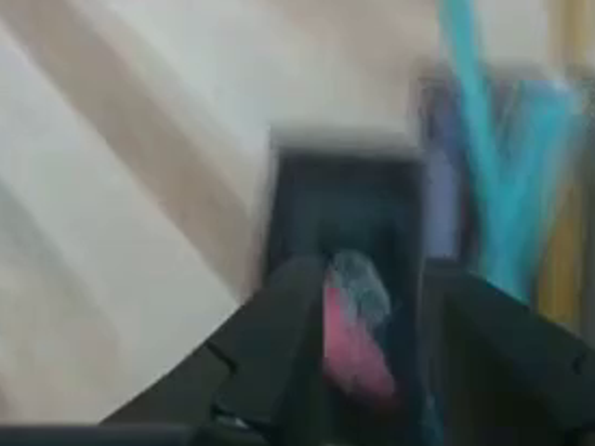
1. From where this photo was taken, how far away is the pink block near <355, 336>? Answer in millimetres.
261 millimetres
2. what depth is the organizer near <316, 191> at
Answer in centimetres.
28.4 centimetres
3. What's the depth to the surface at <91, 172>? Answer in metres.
0.303 metres
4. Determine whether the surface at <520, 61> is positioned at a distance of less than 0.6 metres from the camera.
Yes
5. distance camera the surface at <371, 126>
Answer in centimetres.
29.0 centimetres
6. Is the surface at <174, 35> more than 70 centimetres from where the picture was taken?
No
